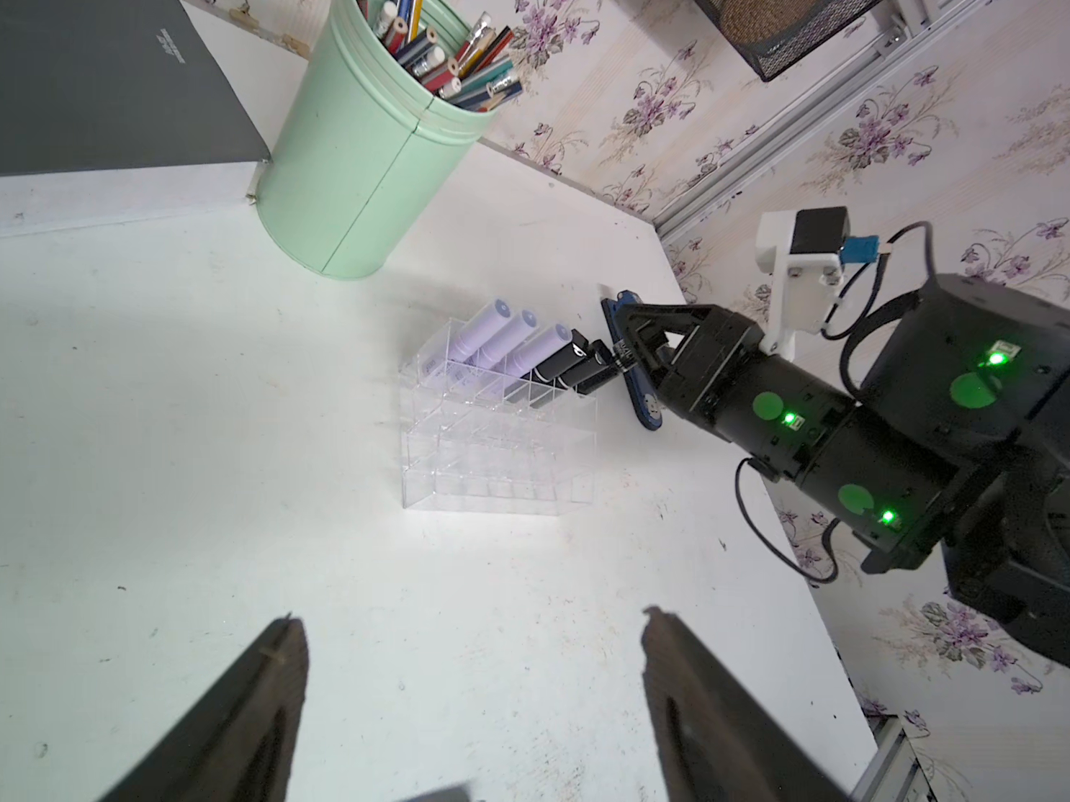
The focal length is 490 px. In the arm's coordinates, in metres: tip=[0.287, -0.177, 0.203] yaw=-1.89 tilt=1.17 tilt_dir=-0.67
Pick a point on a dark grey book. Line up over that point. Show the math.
Dark grey book: at (6, 73)
Going straight down, the gripper lands at: (216, 674)
Offset right in the picture ≈ -0.170 m
Offset up in the picture ≈ 0.235 m
Picture right, in the arm's axes = (cos(yaw), sin(yaw)) = (cos(-1.89), sin(-1.89)) = (-0.314, -0.949)
Picture up, in the arm's axes = (-sin(yaw), cos(yaw)) = (0.949, -0.314)
Move = offset right · picture right + offset up · picture up = -0.170 · (-0.314, -0.949) + 0.235 · (0.949, -0.314) = (0.276, 0.088) m
Goal = tip + move = (0.287, -0.177) + (0.276, 0.088) = (0.563, -0.089) m
Distance to move = √(0.276² + 0.088²) = 0.290 m
Lined up before moving (within 0.02 m)? 0.290 ≥ 0.02, so no
